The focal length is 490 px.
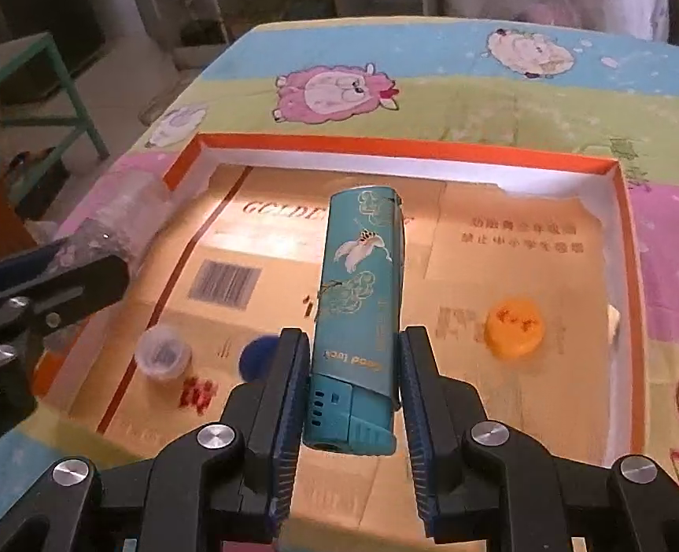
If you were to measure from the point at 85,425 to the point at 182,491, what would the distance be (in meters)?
0.216

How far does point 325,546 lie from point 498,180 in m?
0.233

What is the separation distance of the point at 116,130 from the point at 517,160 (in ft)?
6.084

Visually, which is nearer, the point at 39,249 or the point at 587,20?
the point at 39,249

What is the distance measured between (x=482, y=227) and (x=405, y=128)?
0.406 ft

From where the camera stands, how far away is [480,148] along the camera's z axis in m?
0.284

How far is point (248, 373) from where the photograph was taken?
234 mm

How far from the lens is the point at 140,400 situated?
0.249m

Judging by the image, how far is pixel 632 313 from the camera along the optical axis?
0.672ft

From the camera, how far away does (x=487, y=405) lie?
0.706 feet

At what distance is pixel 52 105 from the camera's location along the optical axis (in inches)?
79.86

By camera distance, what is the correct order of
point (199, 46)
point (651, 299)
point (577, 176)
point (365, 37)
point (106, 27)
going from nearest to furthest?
point (651, 299)
point (577, 176)
point (365, 37)
point (199, 46)
point (106, 27)

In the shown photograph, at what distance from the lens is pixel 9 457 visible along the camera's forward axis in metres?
0.232

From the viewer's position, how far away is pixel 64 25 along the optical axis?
84.32 inches

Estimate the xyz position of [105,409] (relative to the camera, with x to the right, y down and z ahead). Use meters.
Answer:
(-0.133, 0.079, 0.248)

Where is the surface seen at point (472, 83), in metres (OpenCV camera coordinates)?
(0.117, -0.167, 0.390)

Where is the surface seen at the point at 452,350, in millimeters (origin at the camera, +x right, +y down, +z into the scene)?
(56, 38, 235)

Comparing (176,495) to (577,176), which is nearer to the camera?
(176,495)

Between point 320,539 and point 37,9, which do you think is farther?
point 37,9

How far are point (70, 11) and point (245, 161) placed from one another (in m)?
2.680

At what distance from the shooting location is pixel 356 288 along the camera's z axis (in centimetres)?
13.0

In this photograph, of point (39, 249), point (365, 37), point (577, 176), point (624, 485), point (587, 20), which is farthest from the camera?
point (587, 20)

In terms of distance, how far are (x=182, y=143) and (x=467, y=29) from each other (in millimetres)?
321
